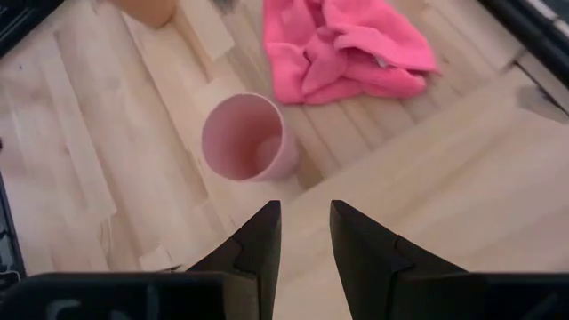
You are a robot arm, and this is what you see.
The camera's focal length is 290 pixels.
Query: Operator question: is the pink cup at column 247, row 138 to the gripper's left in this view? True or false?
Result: true
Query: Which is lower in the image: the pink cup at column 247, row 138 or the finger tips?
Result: the finger tips
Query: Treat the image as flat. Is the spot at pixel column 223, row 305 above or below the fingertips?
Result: below
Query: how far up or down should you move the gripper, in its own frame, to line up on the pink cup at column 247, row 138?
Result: 0.034 m down
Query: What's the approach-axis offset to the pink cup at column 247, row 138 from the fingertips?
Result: around 0.221 m
